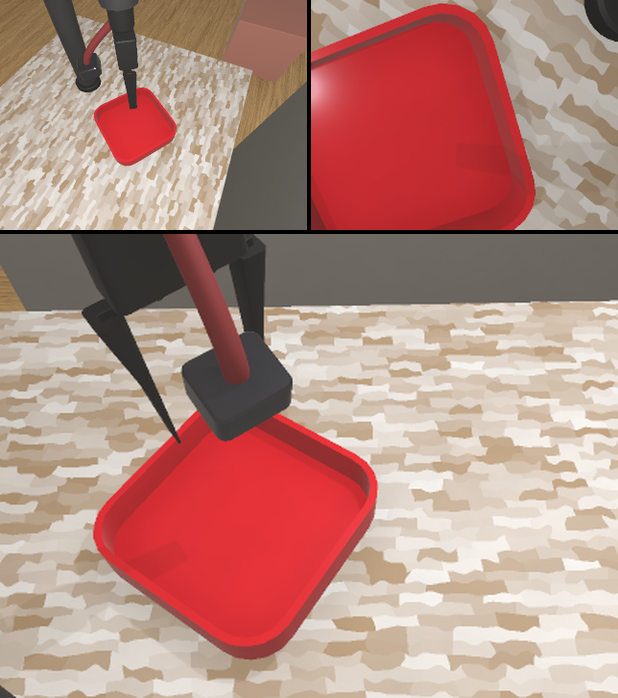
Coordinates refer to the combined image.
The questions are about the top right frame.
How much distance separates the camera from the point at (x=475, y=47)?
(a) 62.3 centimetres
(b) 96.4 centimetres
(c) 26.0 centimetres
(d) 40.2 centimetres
(c)
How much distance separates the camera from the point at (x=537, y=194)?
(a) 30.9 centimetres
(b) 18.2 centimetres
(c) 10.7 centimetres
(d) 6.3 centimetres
(a)
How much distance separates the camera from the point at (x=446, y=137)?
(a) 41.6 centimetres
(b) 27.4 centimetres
(b)
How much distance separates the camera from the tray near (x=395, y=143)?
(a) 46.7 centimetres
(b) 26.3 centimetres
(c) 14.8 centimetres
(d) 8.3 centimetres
(b)
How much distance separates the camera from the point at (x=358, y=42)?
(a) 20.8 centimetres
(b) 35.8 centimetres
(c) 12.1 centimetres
(a)
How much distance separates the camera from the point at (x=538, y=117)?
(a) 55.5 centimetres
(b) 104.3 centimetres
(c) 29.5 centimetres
(c)
